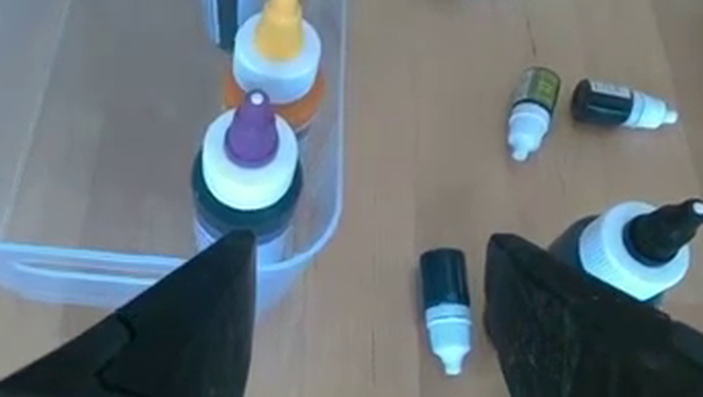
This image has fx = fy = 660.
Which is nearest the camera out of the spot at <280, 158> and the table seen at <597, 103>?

The spot at <280, 158>

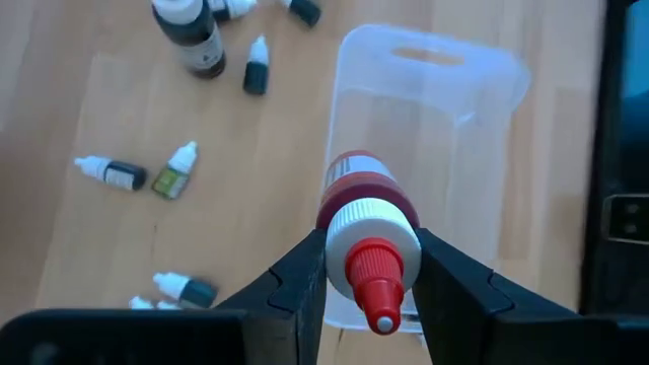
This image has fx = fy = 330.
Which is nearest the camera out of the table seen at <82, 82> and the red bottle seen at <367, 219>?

The red bottle

